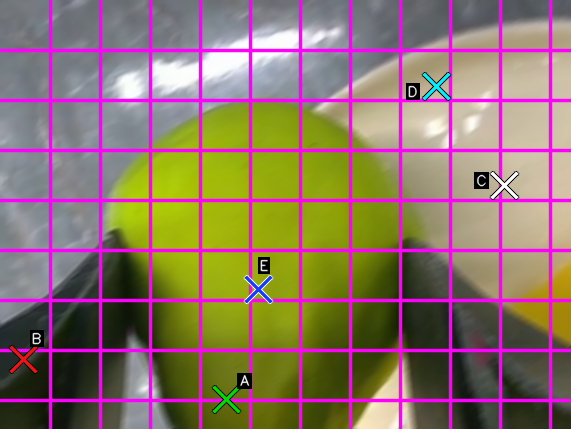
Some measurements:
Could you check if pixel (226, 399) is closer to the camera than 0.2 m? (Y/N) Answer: Y.
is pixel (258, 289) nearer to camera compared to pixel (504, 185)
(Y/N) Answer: Y.
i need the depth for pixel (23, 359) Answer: Roughly 0.088 m.
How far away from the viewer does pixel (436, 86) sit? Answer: Roughly 0.197 m.
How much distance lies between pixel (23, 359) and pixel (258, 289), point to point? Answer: Roughly 0.048 m.
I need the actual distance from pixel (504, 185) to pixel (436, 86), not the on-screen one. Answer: Roughly 0.034 m.
